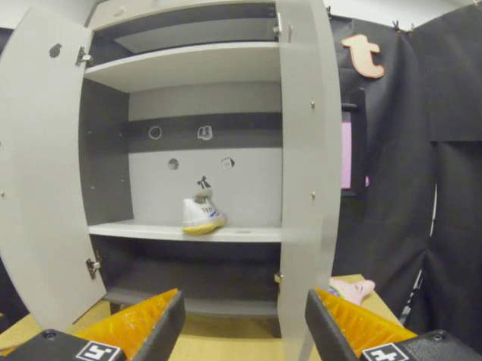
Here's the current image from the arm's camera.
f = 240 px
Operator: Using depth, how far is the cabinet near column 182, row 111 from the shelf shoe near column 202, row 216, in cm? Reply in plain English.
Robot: The real-world distance between the cabinet near column 182, row 111 and the shelf shoe near column 202, row 216 is approximately 39.6 centimetres.
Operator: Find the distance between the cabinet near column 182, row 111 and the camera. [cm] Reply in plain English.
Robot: The cabinet near column 182, row 111 is at a depth of 65.0 centimetres.
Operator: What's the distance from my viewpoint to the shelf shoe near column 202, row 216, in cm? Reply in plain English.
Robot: The distance between the lens and the shelf shoe near column 202, row 216 is 45.3 centimetres.
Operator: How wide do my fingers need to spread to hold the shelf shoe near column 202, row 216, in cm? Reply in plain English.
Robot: Edge to edge, the shelf shoe near column 202, row 216 spans 8.0 centimetres.
